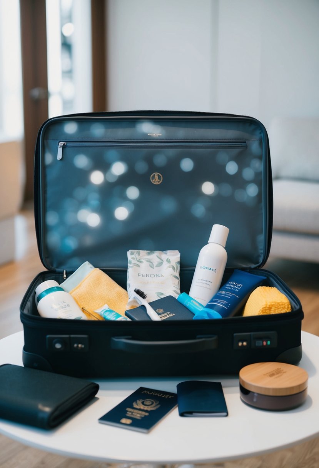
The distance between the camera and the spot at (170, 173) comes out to 1.56 metres.
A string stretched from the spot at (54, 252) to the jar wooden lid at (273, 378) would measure 0.54 metres.
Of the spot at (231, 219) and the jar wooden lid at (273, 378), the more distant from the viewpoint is the spot at (231, 219).
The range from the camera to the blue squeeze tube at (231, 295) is 1.41 metres.
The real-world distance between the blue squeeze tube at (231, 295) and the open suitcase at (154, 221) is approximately 0.24 metres.
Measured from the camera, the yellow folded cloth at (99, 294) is 1.46 metres away.
